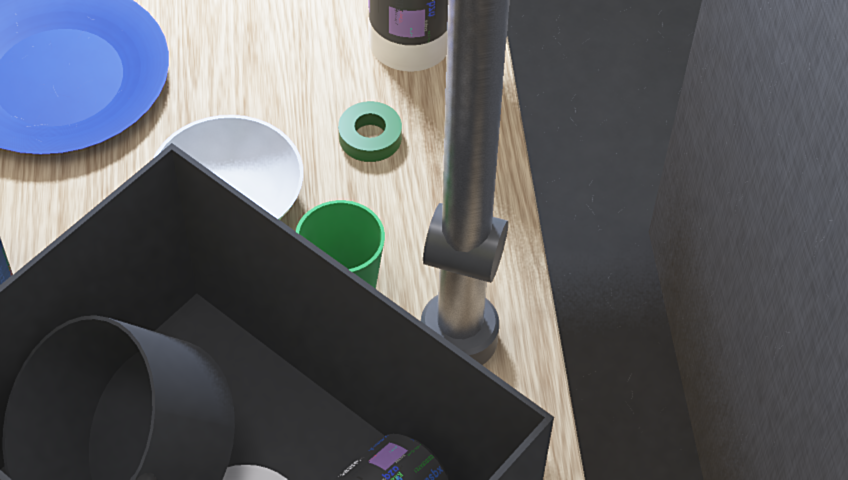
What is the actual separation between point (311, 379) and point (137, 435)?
17.8cm

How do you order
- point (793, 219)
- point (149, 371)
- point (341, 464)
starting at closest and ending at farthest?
1. point (149, 371)
2. point (341, 464)
3. point (793, 219)

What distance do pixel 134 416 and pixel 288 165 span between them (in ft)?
1.074

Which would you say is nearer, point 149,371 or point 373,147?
point 149,371

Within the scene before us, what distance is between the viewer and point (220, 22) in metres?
1.711

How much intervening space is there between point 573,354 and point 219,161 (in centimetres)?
100.7

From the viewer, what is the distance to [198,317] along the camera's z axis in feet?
4.892

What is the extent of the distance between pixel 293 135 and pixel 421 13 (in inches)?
7.03

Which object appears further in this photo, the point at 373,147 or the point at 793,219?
the point at 793,219

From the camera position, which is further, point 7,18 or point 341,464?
point 7,18

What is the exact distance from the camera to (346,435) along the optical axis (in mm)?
1423

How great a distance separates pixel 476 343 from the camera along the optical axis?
1.443 metres

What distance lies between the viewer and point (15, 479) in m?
1.296

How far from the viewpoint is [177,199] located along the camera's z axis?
138.2 cm

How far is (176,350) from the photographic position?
4.217ft

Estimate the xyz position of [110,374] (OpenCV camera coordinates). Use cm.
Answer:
(-27.0, 11.6, 138.0)

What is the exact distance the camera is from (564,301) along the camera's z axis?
8.273 feet

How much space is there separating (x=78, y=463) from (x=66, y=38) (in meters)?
0.523

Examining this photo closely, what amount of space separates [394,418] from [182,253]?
9.69 inches

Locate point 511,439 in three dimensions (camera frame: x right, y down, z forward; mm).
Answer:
(68, 156, 1253)

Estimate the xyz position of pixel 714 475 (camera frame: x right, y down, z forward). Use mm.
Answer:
(414, 335, 2279)

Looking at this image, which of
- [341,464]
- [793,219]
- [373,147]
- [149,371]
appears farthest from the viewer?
[793,219]

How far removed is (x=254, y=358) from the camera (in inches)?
57.74
